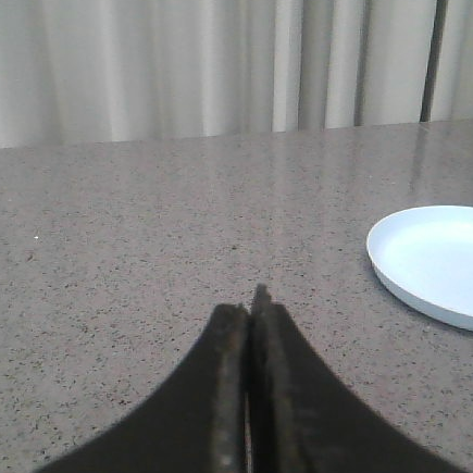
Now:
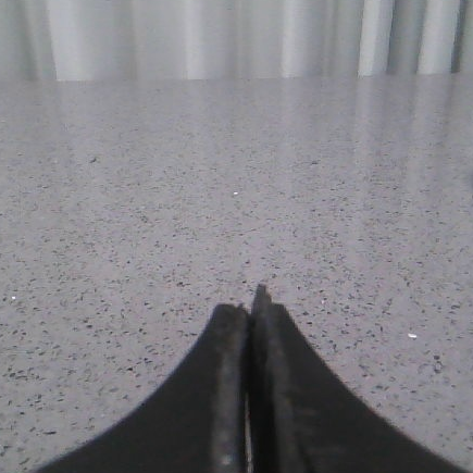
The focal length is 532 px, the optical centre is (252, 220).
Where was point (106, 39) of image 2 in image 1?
[29, 106]
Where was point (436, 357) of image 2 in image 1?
hidden
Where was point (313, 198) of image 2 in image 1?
[236, 289]
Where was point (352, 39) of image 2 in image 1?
[266, 96]
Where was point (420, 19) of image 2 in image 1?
[325, 76]
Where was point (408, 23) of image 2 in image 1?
[314, 80]
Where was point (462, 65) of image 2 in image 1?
[365, 114]
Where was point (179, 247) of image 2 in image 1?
[122, 357]
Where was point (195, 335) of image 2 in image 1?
hidden
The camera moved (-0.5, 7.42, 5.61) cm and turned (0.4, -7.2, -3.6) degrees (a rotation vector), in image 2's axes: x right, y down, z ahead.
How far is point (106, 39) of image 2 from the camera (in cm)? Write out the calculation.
Match in image 1: (29, 106)
Lens distortion: small
Corrected for the turn = (29, 106) rotated by (-0.4, 7.2, 3.6) degrees = (111, 103)
Parallax in y = 103 − 39 = 64 px
Pixels from centre = 103 − 220 = -117 px
Depth = (focal length × move down − pixels from centre × move ahead) ÷ parallax = (532 × 7.42 − (-117) × 5.61) ÷ 64 = (3947.44 − (-656.37)) ÷ 64 = 4603.81 ÷ 64 = 71.9 cm
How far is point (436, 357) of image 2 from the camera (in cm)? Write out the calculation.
Match in image 1: hidden, so can't triangulate
Depth by eye ≈ 22.5 cm
